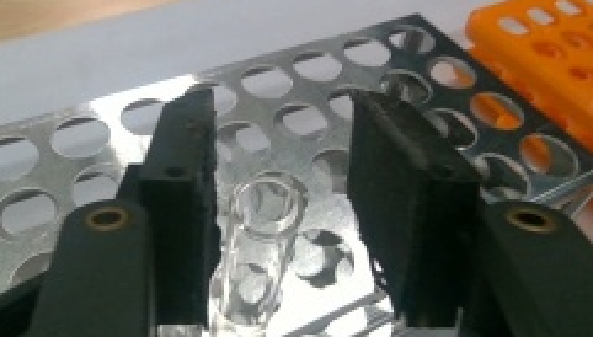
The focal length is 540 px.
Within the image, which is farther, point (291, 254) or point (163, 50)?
point (163, 50)

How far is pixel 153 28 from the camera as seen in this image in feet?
1.071

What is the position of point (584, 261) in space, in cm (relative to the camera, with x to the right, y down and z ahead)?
(3.3, 1.1, 6.8)

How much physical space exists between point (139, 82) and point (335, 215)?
176 millimetres

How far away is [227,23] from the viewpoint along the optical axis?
0.339 meters

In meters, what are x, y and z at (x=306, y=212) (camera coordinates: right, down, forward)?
(0.002, 0.013, 0.161)

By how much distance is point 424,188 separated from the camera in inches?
3.13

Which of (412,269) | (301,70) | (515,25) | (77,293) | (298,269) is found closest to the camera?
(77,293)

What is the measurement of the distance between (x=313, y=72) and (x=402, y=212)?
0.133 metres

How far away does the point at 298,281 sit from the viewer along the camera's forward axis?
14.8cm

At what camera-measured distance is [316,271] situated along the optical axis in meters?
0.151

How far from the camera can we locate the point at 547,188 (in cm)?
18.4

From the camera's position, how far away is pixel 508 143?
19.3cm

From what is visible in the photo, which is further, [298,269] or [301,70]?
[301,70]

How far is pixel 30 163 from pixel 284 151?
81 mm

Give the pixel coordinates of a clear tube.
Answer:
[257, 252]

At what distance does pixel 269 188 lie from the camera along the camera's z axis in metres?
0.165

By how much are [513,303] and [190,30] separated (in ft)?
0.973
